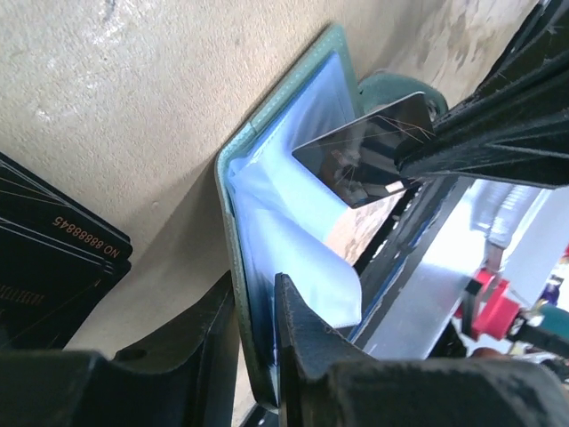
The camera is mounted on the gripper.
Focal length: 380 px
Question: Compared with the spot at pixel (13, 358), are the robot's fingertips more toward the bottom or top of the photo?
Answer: The robot's fingertips are nearer the top of the photo than the spot at pixel (13, 358).

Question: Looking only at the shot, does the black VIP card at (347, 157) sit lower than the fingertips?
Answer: No.

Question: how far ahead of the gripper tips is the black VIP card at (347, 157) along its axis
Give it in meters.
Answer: 0.055 meters from the fingertips.

